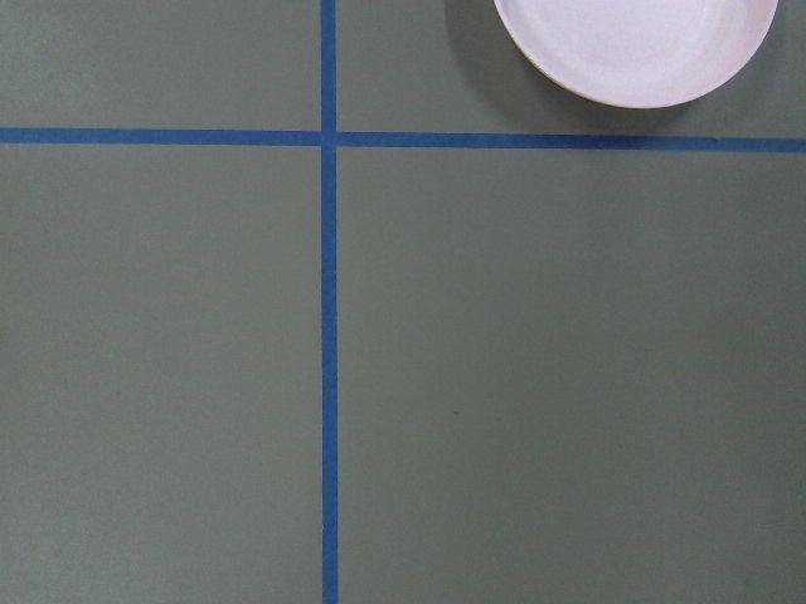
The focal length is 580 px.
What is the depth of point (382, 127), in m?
0.39
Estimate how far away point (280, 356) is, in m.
0.39
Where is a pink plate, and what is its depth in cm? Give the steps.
Pixel: (622, 53)
Opposite edges: (524, 54), (753, 54)
Size in the image = 753 - 524 = 229 px
True size ≈ 15.2 cm
Depth = focal length · true size / size in the image = 580 · 15.2 / 229 = 38.5 cm
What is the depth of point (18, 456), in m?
0.38
